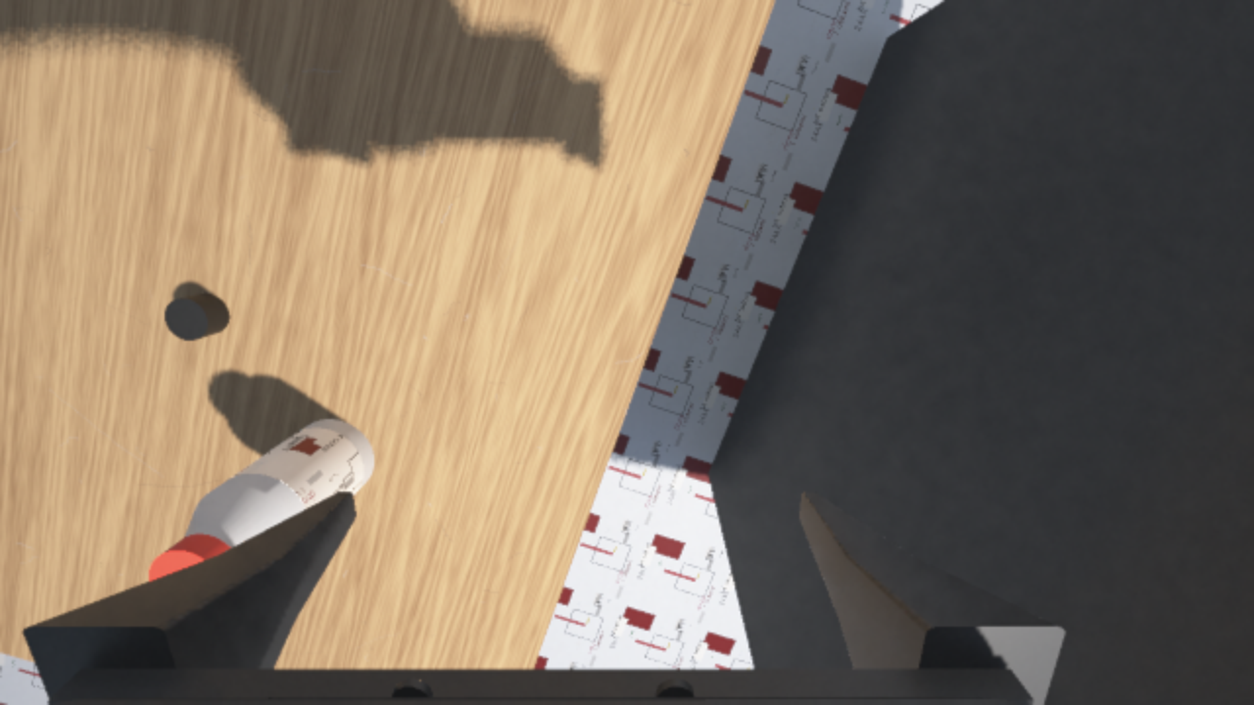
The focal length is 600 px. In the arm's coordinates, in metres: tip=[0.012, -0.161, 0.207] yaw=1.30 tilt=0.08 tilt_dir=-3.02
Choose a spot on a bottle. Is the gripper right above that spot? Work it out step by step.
Bottle: pixel (273, 492)
Going straight down, the gripper lands at: (617, 320)
Gap right in the image ~ -0.162 m
Gap up in the image ~ -0.069 m
Image right, in the arm's axes = (cos(yaw), sin(yaw)) = (cos(1.30), sin(1.30)) = (0.267, 0.964)
Image up, in the arm's axes = (-sin(yaw), cos(yaw)) = (-0.964, 0.267)
Move = gap right * image right + gap up * image up = -0.162 * (0.267, 0.964) + (-0.069) * (-0.964, 0.267) = (0.023, -0.175) m
Goal = tip + move = (0.012, -0.161) + (0.023, -0.175) = (0.035, -0.336) m
Length of the move = sqrt(0.023**2 + (-0.175)**2) = 0.177 m
Lined up (within 0.02 m)? 0.177 >= 0.02, so no
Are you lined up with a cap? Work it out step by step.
Cap: pixel (196, 316)
Going straight down, the gripper lands at: (617, 320)
Gap right in the image ~ -0.235 m
Gap up in the image ~ 0.004 m
Image right, in the arm's axes = (cos(yaw), sin(yaw)) = (cos(1.30), sin(1.30)) = (0.267, 0.964)
Image up, in the arm's axes = (-sin(yaw), cos(yaw)) = (-0.964, 0.267)
Move = gap right * image right + gap up * image up = -0.235 * (0.267, 0.964) + 0.004 * (-0.964, 0.267) = (-0.067, -0.225) m
Goal = tip + move = (0.012, -0.161) + (-0.067, -0.225) = (-0.055, -0.386) m
Length of the move = sqrt((-0.067)**2 + (-0.225)**2) = 0.235 m
Lined up (within 0.02 m)? 0.235 >= 0.02, so no
